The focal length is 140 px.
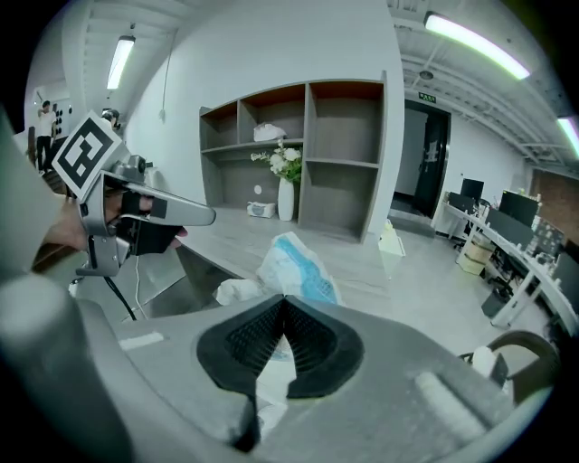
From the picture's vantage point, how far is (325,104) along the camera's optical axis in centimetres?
41.8

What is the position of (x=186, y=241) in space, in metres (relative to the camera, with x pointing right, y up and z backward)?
(-0.362, -0.045, -0.426)

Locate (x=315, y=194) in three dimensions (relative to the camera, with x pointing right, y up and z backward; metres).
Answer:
(0.121, 0.154, -0.593)

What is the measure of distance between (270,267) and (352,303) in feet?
0.74

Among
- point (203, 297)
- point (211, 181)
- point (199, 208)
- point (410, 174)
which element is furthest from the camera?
point (410, 174)

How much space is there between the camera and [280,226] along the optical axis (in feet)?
1.88

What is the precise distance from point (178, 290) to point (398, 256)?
1.48 meters

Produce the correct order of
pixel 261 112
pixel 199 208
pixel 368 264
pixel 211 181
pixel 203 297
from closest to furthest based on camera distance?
1. pixel 199 208
2. pixel 368 264
3. pixel 261 112
4. pixel 211 181
5. pixel 203 297

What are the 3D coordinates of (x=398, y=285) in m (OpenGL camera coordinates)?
(1.161, -0.588, -1.152)

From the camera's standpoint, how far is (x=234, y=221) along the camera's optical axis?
0.60m

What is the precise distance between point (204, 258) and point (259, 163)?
52.0 centimetres

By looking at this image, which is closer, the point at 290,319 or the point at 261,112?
the point at 290,319

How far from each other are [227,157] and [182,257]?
0.63m

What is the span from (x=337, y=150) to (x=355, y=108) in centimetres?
18.0

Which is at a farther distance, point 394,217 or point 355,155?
point 394,217

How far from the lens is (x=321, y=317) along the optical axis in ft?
0.23

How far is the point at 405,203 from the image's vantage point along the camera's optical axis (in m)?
2.92

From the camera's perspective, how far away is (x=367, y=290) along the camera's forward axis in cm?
27.6

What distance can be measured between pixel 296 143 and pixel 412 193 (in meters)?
3.97

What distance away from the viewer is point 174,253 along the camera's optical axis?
912mm

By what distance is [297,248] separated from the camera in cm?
14.0

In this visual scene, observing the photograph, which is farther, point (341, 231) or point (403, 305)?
point (403, 305)

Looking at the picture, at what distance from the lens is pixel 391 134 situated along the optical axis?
37.1 cm
